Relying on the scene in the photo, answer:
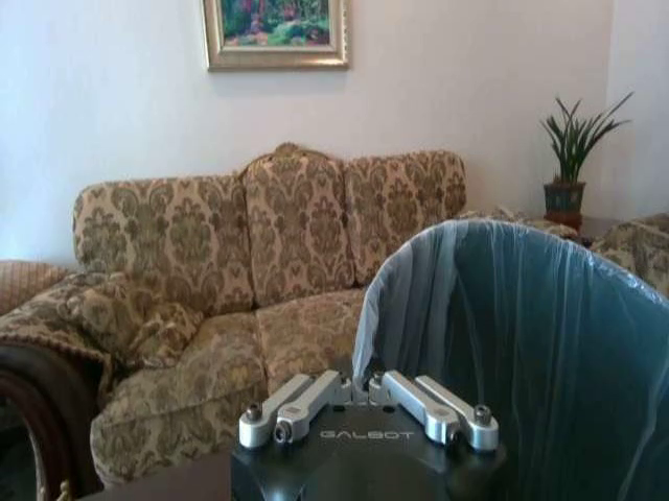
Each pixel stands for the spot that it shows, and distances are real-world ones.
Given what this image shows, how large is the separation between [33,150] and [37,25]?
0.439m

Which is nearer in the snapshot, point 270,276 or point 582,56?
point 270,276

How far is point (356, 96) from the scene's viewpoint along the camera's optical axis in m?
2.108

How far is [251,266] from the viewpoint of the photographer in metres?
1.705

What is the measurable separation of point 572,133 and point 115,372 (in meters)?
2.850

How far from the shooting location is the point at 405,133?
222.5cm

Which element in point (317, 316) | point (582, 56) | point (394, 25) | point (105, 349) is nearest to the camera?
point (105, 349)

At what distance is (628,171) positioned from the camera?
2.627 m

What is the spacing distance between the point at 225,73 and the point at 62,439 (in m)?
1.461

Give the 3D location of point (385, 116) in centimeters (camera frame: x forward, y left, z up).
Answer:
(217.5, -29.8, 64.6)

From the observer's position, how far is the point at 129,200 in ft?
5.066

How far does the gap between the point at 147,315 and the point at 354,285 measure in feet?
3.234

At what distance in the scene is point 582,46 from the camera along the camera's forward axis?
101.22 inches

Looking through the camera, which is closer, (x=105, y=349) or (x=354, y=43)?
(x=105, y=349)

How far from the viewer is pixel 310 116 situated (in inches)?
80.26

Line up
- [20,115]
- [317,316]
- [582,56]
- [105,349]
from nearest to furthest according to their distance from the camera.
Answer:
[105,349] → [317,316] → [20,115] → [582,56]

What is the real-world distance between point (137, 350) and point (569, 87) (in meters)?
3.077

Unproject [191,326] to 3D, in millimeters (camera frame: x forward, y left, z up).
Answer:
(1415, 613, -237)

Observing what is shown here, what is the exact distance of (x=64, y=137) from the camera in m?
1.687

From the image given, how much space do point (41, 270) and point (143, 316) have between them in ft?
1.983

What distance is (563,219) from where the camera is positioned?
233.4 cm

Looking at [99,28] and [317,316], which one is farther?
[99,28]

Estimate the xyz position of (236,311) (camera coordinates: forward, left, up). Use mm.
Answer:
(1656, 497, -223)
